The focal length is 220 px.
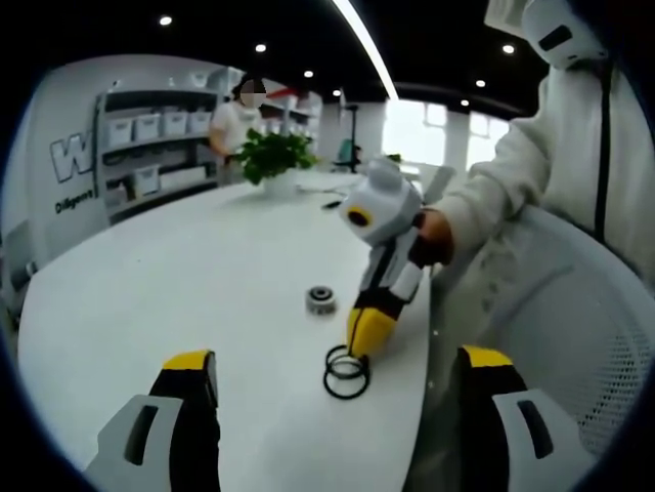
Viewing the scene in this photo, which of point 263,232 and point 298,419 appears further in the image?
point 263,232

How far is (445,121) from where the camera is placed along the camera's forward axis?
13.473 feet

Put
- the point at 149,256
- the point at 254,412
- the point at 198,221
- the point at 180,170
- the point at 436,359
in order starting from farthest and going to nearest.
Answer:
the point at 180,170, the point at 198,221, the point at 149,256, the point at 436,359, the point at 254,412

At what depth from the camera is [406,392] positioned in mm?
173

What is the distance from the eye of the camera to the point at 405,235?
0.22 m

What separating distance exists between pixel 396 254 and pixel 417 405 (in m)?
0.16

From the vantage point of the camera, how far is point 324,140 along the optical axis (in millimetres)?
5112

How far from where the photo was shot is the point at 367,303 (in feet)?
0.68

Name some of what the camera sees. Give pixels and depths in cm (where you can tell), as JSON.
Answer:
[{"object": "person", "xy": [241, 117]}, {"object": "bare metal wheel", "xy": [322, 299], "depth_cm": 27.9}]

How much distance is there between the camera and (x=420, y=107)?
4198 millimetres

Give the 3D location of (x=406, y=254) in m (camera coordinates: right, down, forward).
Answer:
(0.074, 0.003, 0.212)

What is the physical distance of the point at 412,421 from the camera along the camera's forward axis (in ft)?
0.47

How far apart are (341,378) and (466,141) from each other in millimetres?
5771

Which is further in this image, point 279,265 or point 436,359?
point 279,265

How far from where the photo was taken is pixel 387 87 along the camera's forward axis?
3.56 metres

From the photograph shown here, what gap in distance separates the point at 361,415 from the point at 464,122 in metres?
5.92

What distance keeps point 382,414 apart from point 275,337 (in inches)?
5.76

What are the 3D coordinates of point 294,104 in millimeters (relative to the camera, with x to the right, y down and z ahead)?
(-722, -2701, 3279)
